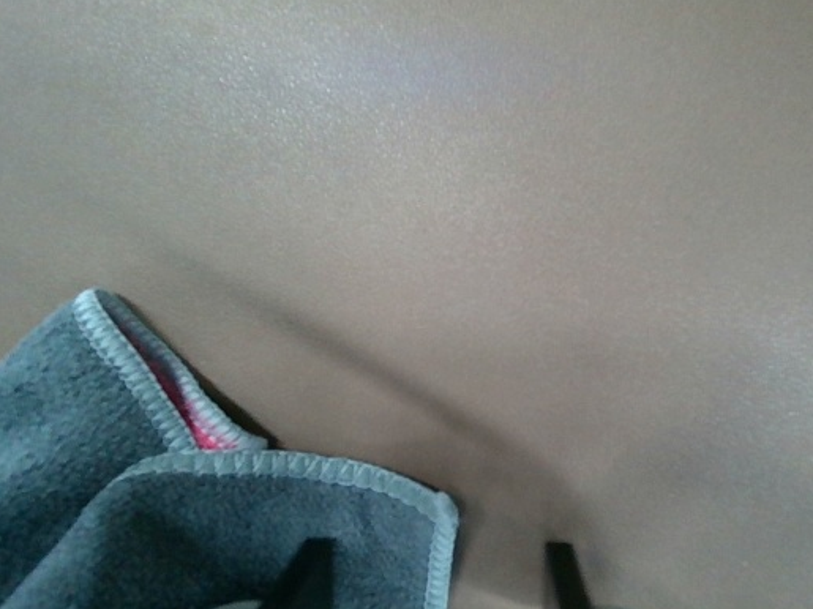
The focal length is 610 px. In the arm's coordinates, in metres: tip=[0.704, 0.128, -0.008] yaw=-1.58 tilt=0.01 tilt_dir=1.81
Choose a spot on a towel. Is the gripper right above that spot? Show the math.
Towel: at (180, 554)
Spot straight below the gripper: (442, 571)
Error right in the image ≈ -0.054 m
Error up in the image ≈ 0.020 m
Image right, in the arm's axes = (cos(yaw), sin(yaw)) = (cos(-1.58), sin(-1.58)) = (-0.009, -1.000)
Image up, in the arm's axes = (-sin(yaw), cos(yaw)) = (1.000, -0.009)
Move = error right × image right + error up × image up = -0.054 × (-0.009, -1.000) + 0.020 × (1.000, -0.009) = (0.020, 0.054) m
Goal = tip + move = (0.704, 0.128) + (0.020, 0.054) = (0.724, 0.182) m
Length of the move = √(0.020² + 0.054²) = 0.058 m
Lined up (within 0.02 m)? 0.058 ≥ 0.02, so no
